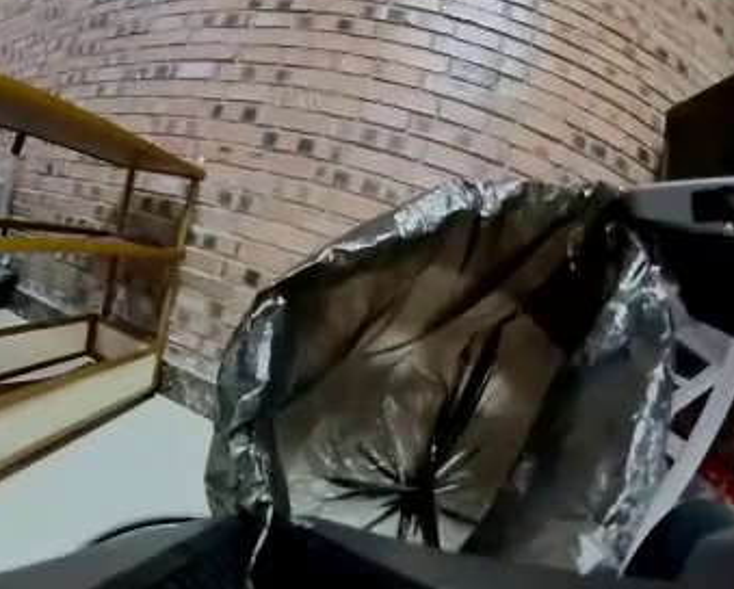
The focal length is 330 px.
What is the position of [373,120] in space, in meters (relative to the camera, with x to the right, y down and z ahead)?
(0.034, -0.428, 0.815)

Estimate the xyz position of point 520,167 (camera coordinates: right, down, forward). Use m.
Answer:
(0.376, -0.304, 0.813)

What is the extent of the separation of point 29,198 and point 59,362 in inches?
29.78

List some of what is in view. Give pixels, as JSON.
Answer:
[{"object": "film", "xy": [453, 375]}]

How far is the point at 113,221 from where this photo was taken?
839mm

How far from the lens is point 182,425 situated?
0.747 m

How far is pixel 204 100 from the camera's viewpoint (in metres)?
0.818

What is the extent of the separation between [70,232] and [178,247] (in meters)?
0.299

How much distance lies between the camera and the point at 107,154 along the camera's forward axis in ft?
2.014

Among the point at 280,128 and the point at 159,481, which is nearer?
the point at 159,481

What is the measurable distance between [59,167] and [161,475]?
1.148 metres

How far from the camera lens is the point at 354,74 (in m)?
0.809

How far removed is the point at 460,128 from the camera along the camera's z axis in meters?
0.812

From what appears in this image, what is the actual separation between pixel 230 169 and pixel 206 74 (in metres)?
0.318

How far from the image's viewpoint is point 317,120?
0.816 meters

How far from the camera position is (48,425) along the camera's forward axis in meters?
0.395

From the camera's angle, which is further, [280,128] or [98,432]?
[280,128]

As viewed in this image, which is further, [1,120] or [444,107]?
[444,107]
